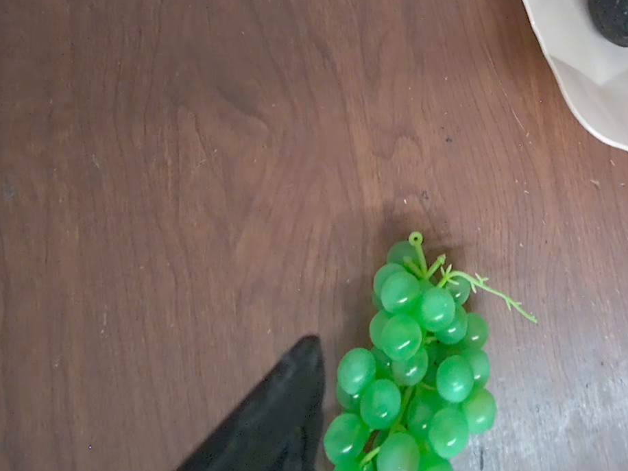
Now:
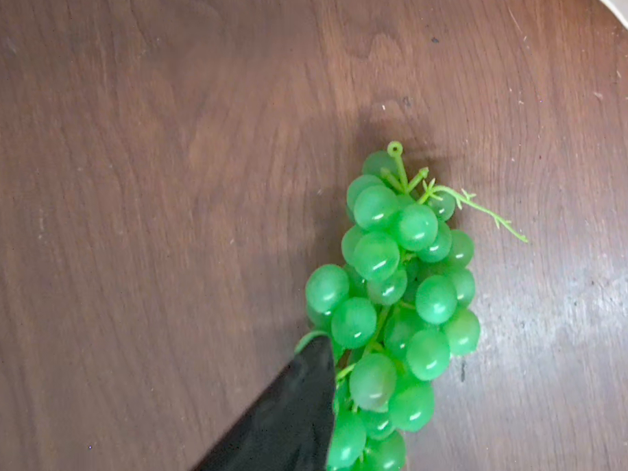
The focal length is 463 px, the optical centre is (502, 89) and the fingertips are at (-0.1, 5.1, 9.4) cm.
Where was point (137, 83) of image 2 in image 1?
[195, 189]
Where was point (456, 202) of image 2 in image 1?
[471, 286]
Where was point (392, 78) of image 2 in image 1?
[412, 175]
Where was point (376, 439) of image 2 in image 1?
out of view
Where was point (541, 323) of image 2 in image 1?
[555, 407]
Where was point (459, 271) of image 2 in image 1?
[475, 352]
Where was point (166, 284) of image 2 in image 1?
[208, 374]
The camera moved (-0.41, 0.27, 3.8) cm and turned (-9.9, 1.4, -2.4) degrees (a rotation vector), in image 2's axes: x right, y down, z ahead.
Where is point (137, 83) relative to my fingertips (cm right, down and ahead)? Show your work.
In image 1: (195, 189)
Lens distortion: small
Corrected for the turn = (195, 189) rotated by (9.9, -1.4, 2.4) degrees = (182, 95)
Parallax in x = 182 − 137 = 45 px
Pixels from centre = 182 − 502 = -320 px
Depth = (focal length × move right − pixels from centre × move ahead) ÷ parallax = (463 × (-0.41) − (-320) × 3.8) ÷ 45 = (-189.83 − (-1216)) ÷ 45 = 1026.17 ÷ 45 = 22.8 cm
Right of the camera = (x − centre x) × depth ÷ focal length = (137 − 502) × 22.8 ÷ 463 = -18.0 cm
Down from the camera = (y − centre y) × depth ÷ focal length = (83 − 89) × 22.8 ÷ 463 = -0.3 cm
From the fingertips = (right, down, depth) − fingertips = (-18.0, -0.3, 22.8) − (-0.1, 5.1, 9.4) = (-17.9, -5.4, 13.4) cm
Between the fingers? no
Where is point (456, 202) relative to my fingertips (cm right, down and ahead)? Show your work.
In image 1: (471, 286)
Lens distortion: small
Corrected for the turn = (471, 286) rotated by (9.9, -1.4, 2.4) degrees = (455, 196)
Parallax in y = 196 − 202 = -6 px, too small to triangulate
Depth ≈ 23.4 cm
Right of the camera ≈ -2.3 cm
Down from the camera ≈ 5.4 cm
From the fingertips = (right, down, depth) − fingertips = (-2.3, 5.4, 23.4) − (-0.1, 5.1, 9.4) = (-2.2, 0.3, 14.0) cm
Between the fingers? no
